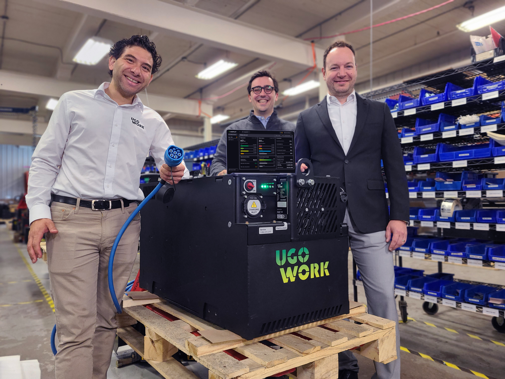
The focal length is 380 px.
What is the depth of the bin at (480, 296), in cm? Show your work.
Endpoints: (464, 300), (496, 288)
True span ≈ 19.5 cm
Span in the image = √((496 − 464)² + (300 − 288)²) = 34 px
Distance from the camera = focal length × true span / span in the image = 380 × 19.5 / 34 = 217.9 cm
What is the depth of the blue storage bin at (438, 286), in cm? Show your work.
Endpoints: (424, 293), (453, 281)
True span ≈ 20.0 cm
Span in the image = √((453 − 424)² + (293 − 281)²) = 31 px
Distance from the camera = focal length × true span / span in the image = 380 × 20.0 / 31 = 245.2 cm
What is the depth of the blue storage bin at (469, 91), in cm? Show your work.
Endpoints: (447, 93), (491, 82)
True span ≈ 26.9 cm
Span in the image = √((491 − 447)² + (93 − 82)²) = 45 px
Distance from the camera = focal length × true span / span in the image = 380 × 26.9 / 45 = 227.2 cm
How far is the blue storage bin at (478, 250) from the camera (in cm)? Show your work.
Endpoints: (466, 257), (495, 245)
True span ≈ 18.2 cm
Span in the image = √((495 − 466)² + (257 − 245)²) = 31 px
Distance from the camera = focal length × true span / span in the image = 380 × 18.2 / 31 = 223.1 cm
